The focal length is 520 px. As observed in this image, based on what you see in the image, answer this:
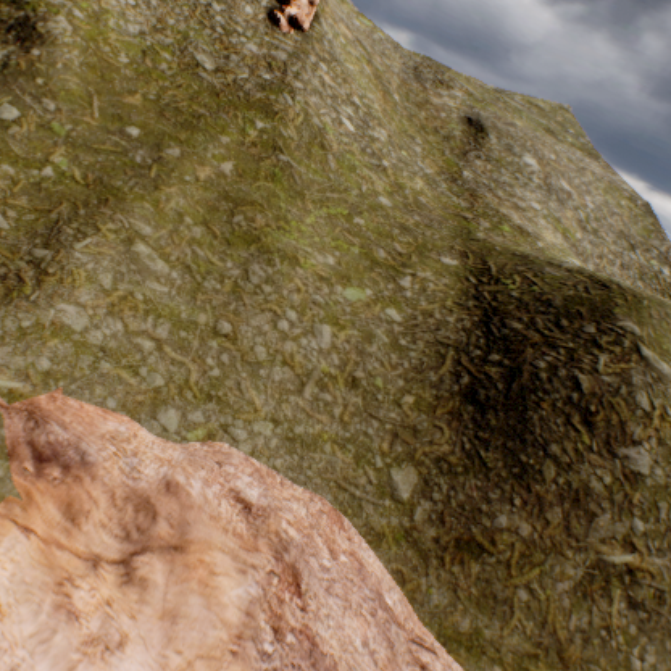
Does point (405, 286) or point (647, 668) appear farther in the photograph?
point (405, 286)

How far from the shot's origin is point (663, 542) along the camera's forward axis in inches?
966

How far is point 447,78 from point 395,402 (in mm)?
53948

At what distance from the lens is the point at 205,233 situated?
2585 cm

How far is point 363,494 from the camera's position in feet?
72.8

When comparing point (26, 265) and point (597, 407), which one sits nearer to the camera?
point (26, 265)

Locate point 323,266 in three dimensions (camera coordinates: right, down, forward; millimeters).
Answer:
(-765, -3878, 28373)

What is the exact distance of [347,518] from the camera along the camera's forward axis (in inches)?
841

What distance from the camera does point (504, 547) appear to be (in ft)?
73.7

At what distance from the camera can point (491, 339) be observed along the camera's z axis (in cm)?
2817

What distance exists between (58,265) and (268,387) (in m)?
10.5

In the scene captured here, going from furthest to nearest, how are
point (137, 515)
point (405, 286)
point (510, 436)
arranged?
point (405, 286), point (510, 436), point (137, 515)

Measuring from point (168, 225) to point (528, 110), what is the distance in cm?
7069

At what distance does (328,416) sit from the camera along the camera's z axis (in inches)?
924

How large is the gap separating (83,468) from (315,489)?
8.98 m

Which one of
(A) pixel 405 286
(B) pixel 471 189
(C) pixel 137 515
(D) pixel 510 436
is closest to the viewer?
(C) pixel 137 515

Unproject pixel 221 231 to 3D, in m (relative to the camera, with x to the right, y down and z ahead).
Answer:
(-6.08, -5.56, 26.43)

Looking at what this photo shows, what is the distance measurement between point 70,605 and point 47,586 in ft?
2.81

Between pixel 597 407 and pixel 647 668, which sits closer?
pixel 647 668

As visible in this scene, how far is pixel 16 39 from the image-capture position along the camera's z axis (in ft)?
89.9

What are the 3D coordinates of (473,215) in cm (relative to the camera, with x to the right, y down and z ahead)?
(1071, -967, 4144)

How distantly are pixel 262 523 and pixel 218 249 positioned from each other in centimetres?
1363

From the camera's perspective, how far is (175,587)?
52.0 feet
